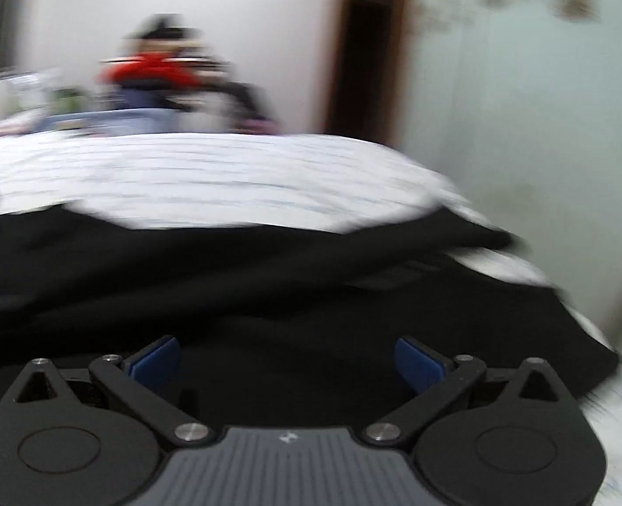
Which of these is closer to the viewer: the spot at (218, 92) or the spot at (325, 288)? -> The spot at (325, 288)
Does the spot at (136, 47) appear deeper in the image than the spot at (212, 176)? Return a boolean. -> True
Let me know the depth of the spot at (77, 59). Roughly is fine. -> 207 cm
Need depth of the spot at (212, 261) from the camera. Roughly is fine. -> 23 cm
